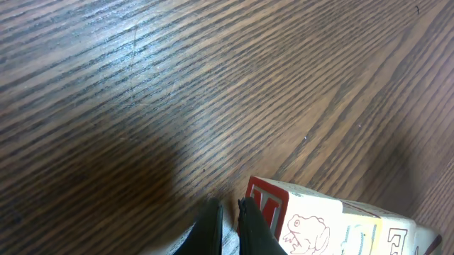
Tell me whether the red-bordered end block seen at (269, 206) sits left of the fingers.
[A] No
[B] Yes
[A] No
